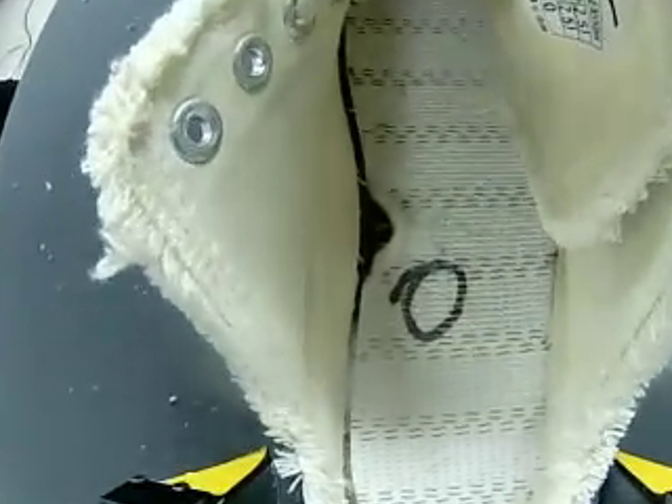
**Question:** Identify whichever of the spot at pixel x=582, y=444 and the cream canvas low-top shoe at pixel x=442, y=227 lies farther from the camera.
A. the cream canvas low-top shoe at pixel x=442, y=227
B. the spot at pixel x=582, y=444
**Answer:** A

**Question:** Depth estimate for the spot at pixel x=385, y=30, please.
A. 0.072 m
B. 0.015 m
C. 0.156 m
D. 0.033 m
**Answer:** C

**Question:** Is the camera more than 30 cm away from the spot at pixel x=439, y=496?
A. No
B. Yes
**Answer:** A

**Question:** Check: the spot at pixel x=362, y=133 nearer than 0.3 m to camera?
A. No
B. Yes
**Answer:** B

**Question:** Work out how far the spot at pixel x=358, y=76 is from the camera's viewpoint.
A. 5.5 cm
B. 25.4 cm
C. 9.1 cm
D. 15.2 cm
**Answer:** D

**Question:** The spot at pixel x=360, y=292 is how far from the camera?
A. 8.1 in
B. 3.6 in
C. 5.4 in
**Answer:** C

